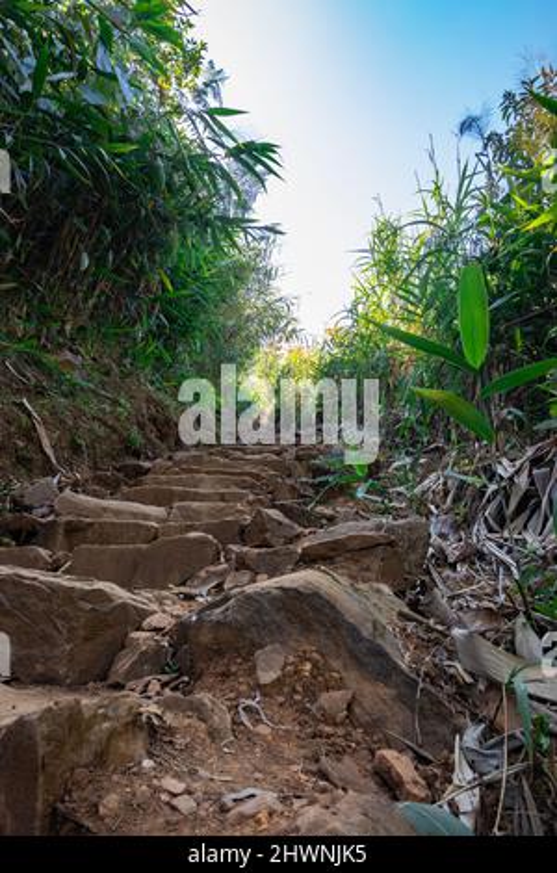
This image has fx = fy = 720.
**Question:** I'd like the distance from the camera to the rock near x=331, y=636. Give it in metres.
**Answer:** Approximately 1.39 metres

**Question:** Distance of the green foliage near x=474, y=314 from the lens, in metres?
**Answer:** Approximately 1.47 metres

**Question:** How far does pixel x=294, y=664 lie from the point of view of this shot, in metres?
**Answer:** Approximately 1.36 metres

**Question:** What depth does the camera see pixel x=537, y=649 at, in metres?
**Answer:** Approximately 1.40 metres

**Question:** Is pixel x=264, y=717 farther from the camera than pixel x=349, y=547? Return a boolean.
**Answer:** False

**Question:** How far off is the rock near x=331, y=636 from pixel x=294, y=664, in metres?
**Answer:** Approximately 0.09 metres

